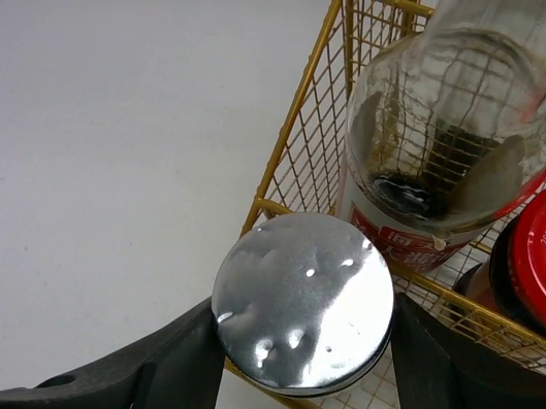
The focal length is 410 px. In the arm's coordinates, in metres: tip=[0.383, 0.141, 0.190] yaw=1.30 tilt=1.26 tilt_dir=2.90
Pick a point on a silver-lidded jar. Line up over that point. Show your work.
Silver-lidded jar: at (302, 296)
Spot straight below the gripper: (309, 302)
Error right in the image ~ 0.002 m
Error up in the image ~ -0.006 m
Image right, in the arm's axes = (cos(yaw), sin(yaw)) = (cos(1.30), sin(1.30)) = (0.267, 0.964)
Image up, in the arm's axes = (-sin(yaw), cos(yaw)) = (-0.964, 0.267)
Move = error right * image right + error up * image up = 0.002 * (0.267, 0.964) + (-0.006) * (-0.964, 0.267) = (0.006, 0.000) m
Goal = tip + move = (0.383, 0.141) + (0.006, 0.000) = (0.389, 0.141) m
Length of the move = sqrt(0.006**2 + 0.000**2) = 0.006 m
Lined up before moving (within 0.02 m)? 0.006 < 0.02, so yes
